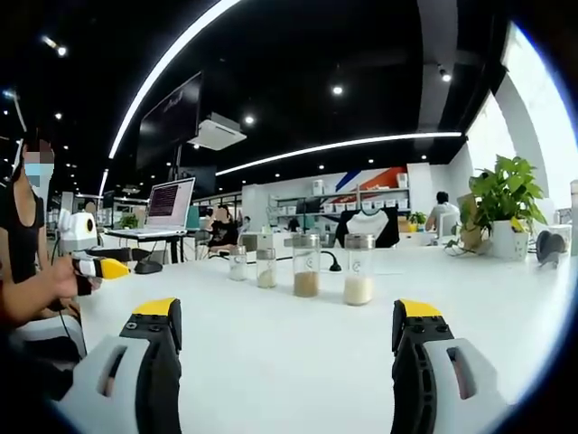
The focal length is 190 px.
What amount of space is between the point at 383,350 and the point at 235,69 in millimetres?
2984

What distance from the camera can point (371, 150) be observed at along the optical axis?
451.0 centimetres

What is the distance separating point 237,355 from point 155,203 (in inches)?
36.43

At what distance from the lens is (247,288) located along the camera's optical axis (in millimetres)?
397

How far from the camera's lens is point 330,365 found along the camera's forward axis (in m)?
0.14

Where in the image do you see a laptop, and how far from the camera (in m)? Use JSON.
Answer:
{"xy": [170, 203], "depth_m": 0.776}

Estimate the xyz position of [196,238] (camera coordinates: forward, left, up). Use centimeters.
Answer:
(234.4, 120.9, -28.3)

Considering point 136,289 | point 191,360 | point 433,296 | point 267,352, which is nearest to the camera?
point 191,360

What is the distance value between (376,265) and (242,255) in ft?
1.41

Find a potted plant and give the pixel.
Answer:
[505,194]

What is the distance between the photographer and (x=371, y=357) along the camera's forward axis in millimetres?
141

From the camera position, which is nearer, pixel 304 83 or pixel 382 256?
pixel 382 256

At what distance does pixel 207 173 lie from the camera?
196.3cm

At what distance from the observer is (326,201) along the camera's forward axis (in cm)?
548.6

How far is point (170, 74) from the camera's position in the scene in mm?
1771

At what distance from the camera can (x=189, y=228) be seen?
70.90 inches

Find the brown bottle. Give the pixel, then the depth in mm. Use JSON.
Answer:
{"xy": [306, 268], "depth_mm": 348}

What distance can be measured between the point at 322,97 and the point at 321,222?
352.0cm

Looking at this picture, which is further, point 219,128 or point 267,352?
point 219,128

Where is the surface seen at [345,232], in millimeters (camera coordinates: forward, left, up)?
(1268, -399, -108)
